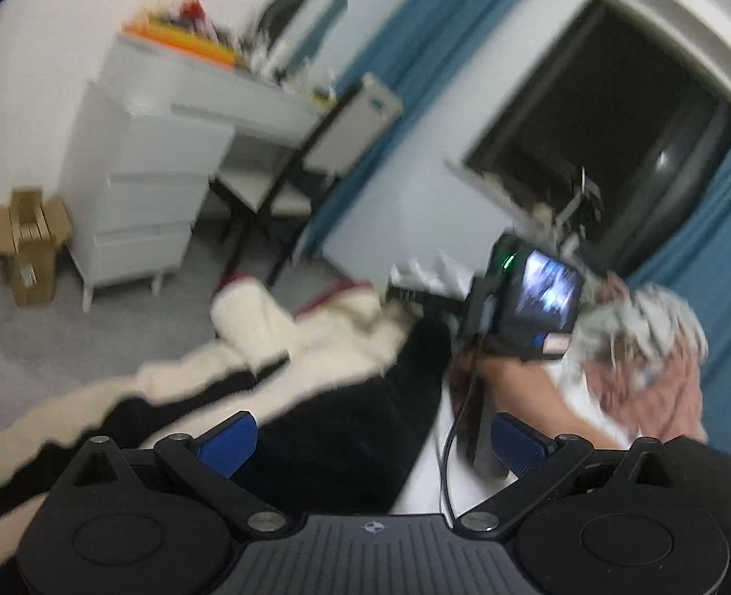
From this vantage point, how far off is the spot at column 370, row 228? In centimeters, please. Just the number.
183.7
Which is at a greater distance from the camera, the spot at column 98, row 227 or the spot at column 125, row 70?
spot at column 98, row 227
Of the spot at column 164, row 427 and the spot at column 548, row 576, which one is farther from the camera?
spot at column 164, row 427
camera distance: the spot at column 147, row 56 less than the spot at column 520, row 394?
No.
